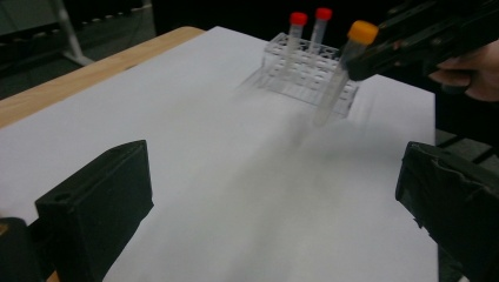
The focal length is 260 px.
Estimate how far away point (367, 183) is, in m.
0.308
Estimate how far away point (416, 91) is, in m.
0.490
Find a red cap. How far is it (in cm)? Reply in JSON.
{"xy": [298, 17], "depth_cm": 35.6}
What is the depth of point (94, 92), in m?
0.389
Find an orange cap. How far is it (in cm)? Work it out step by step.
Position in the image: (363, 32)
Edges: (350, 27), (374, 37)
Apparent span = sqrt((374 - 350)^2 + (37 - 27)^2) = 26 px
True span: about 2.1 cm
Distance from the camera = focal length * true span / apparent span = 260 * 2.1 / 26 = 21.0 cm
